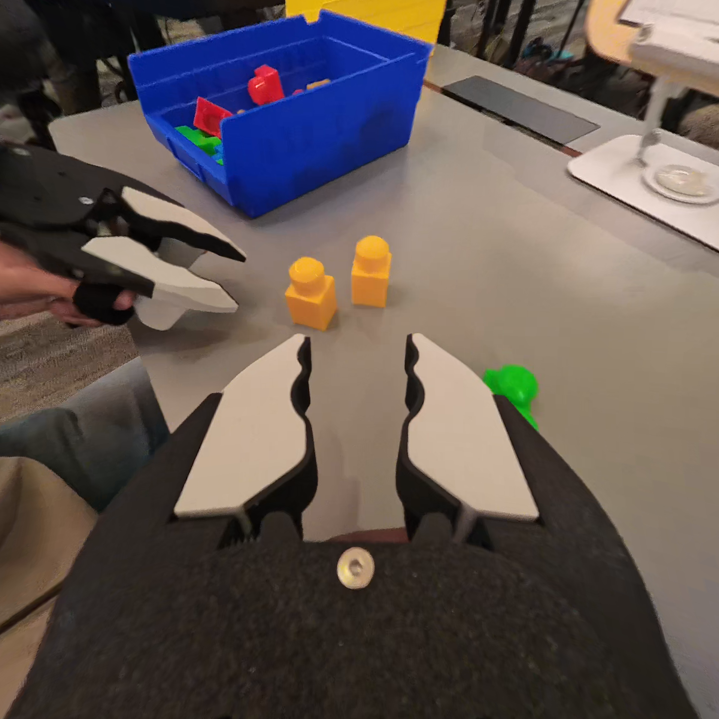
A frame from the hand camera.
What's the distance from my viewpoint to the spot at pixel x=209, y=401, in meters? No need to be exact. 0.09
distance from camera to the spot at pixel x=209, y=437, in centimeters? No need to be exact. 8
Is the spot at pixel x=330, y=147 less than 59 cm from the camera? Yes
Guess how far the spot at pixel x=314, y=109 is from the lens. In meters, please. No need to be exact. 0.31
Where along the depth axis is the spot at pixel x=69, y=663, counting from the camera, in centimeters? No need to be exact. 4
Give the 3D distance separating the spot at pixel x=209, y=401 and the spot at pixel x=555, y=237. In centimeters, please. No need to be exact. 39
